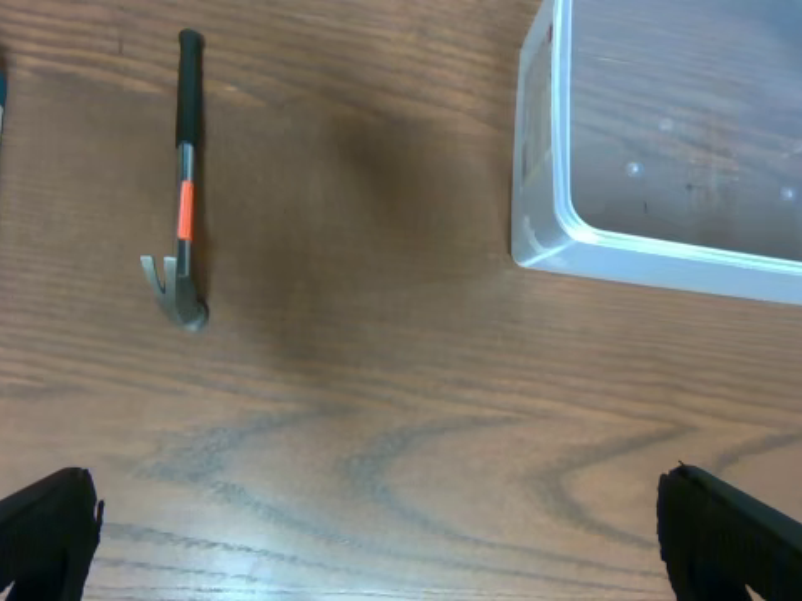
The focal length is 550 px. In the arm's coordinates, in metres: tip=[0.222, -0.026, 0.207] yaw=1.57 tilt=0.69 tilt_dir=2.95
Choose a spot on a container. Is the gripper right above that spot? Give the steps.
Container: at (719, 147)
Where the gripper would land: (330, 443)
Gap right in the image ≈ 0.267 m
Gap up in the image ≈ 0.206 m
Image right, in the arm's axes = (cos(yaw), sin(yaw)) = (cos(1.57), sin(1.57)) = (0.001, 1.000)
Image up, in the arm's axes = (-sin(yaw), cos(yaw)) = (-1.000, 0.001)
Move = gap right × image right + gap up × image up = 0.267 × (0.001, 1.000) + 0.206 × (-1.000, 0.001) = (-0.206, 0.267) m
Target = tip + move = (0.222, -0.026) + (-0.206, 0.267) = (0.016, 0.241) m
Length of the move = √((-0.206)² + 0.267²) = 0.337 m
Lined up (within 0.02 m)? 0.337 ≥ 0.02, so no
